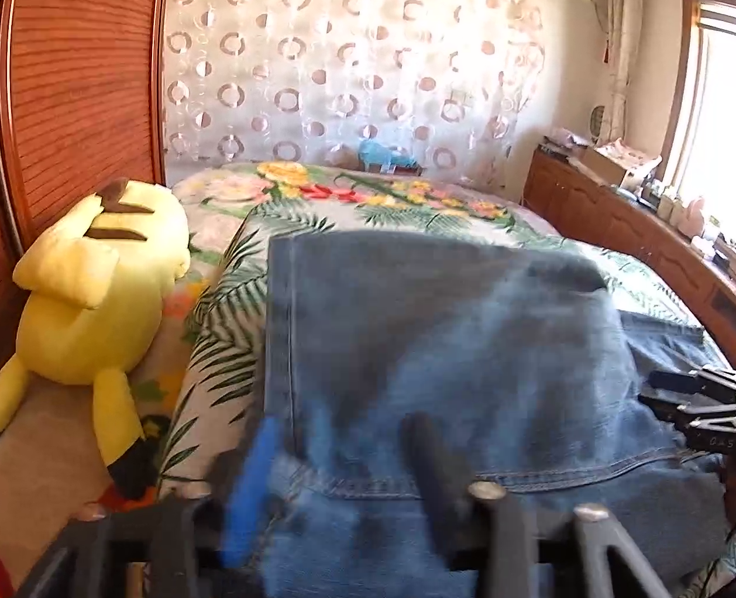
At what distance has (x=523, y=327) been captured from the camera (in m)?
0.21

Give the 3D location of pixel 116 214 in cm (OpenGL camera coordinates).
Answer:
(-37.7, 14.0, -44.6)

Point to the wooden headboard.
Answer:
(75, 88)

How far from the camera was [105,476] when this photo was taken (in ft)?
0.98

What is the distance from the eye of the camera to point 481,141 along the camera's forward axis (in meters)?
1.99

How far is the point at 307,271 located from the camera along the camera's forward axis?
0.704ft

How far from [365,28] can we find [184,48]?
972mm

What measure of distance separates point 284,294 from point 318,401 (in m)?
0.07

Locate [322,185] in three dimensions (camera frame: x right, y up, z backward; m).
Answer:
(-0.154, 0.403, -1.231)

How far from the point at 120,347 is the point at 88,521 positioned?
41.1 cm

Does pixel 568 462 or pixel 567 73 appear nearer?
pixel 568 462

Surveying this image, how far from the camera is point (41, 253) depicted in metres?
0.31

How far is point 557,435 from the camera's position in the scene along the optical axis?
162mm

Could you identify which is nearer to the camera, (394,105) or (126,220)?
(126,220)

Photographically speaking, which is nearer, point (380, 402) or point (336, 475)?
point (336, 475)

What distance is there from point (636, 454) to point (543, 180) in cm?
225.7

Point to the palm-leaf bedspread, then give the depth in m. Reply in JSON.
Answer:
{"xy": [227, 298], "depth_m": 0.254}

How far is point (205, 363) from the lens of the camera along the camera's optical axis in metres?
0.20

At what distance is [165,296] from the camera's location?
1.742 ft
